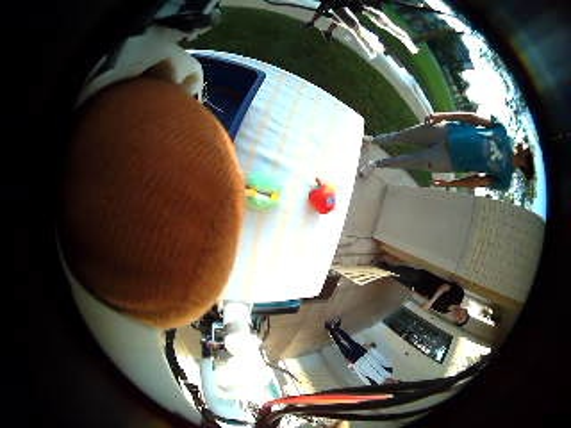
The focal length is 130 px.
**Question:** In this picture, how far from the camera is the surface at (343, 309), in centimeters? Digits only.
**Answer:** 169.0

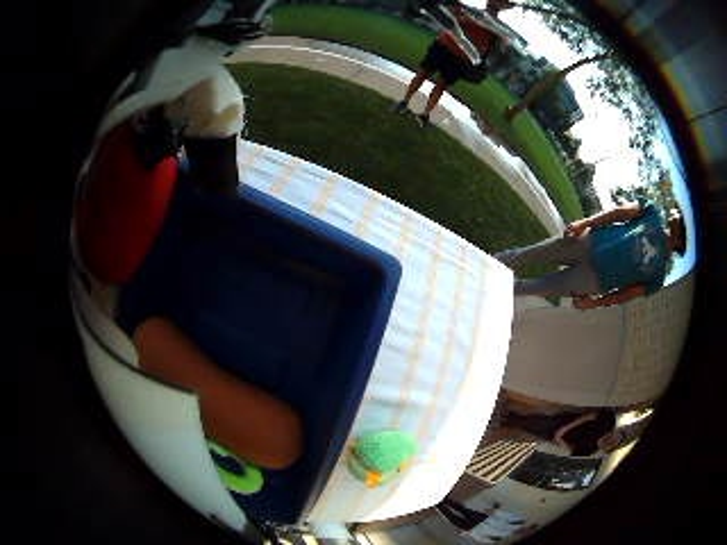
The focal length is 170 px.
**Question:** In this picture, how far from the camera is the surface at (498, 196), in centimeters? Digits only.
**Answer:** 189.8

